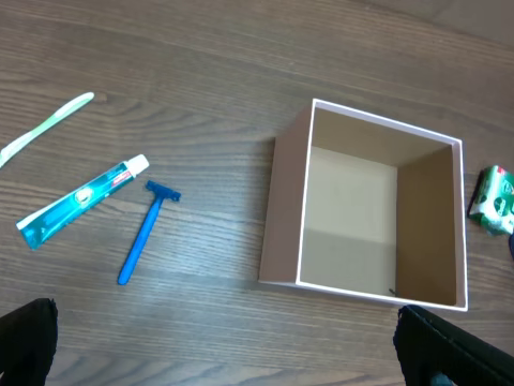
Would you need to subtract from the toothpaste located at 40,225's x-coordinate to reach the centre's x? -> no
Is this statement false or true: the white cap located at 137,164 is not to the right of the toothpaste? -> false
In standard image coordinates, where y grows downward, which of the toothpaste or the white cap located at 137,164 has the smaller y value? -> the white cap
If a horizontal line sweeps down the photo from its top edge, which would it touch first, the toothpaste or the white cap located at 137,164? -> the white cap
